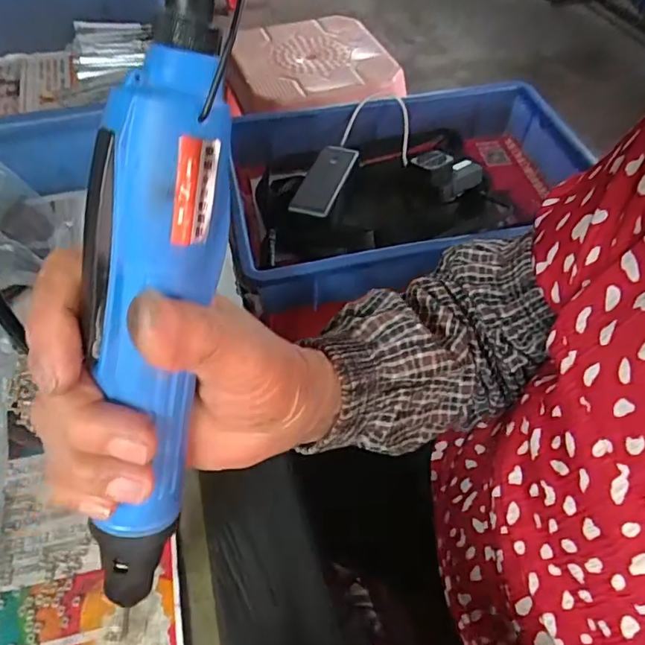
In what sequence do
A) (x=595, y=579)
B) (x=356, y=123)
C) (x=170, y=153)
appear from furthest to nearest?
1. (x=356, y=123)
2. (x=595, y=579)
3. (x=170, y=153)

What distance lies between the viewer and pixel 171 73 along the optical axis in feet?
0.475

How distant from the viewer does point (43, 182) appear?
45.0cm

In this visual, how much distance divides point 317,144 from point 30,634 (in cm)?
64.4

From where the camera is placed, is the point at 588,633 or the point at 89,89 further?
the point at 89,89

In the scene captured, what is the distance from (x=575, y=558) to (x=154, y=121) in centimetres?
26.0

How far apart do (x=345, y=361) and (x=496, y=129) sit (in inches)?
25.87

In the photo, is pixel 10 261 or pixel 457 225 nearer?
pixel 10 261

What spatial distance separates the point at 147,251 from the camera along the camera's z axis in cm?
15.7

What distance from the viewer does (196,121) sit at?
146 mm

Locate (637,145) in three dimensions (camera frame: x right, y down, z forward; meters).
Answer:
(0.141, -0.079, 0.242)

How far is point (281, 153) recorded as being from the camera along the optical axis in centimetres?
73.5

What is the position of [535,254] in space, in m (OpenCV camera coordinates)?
(0.120, -0.038, 0.303)

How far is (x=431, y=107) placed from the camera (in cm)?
73.3

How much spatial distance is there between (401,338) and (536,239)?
0.106 metres

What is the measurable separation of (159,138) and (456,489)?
34.1 centimetres

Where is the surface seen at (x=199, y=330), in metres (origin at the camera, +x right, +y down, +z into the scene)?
(-0.035, 0.002, 0.156)

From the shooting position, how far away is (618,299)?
0.241 metres

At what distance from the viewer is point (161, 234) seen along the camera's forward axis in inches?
6.13

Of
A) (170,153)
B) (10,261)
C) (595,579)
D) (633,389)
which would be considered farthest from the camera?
(10,261)

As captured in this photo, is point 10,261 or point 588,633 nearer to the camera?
point 588,633

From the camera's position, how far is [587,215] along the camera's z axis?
0.880 ft

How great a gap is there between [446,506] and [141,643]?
0.232 meters
